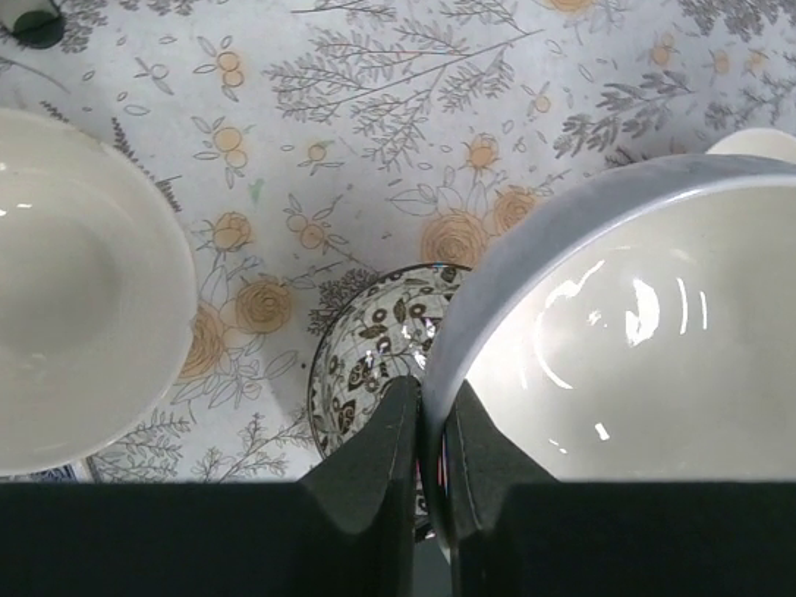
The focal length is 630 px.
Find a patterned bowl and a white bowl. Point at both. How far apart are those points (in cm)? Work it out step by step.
Patterned bowl: pixel (376, 343), depth ≈ 30.5 cm
White bowl: pixel (9, 292), depth ≈ 24.4 cm
Difference across the image ≈ 13.9 cm
Depth difference = 30.5 - 24.4 = 6.1 cm
Distance = sqrt(difference across the image^2 + depth difference^2) = sqrt(13.9^2 + 6.1^2) = 15.2 cm
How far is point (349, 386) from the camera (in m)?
0.300
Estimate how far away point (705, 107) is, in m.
0.398
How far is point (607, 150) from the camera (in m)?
0.375
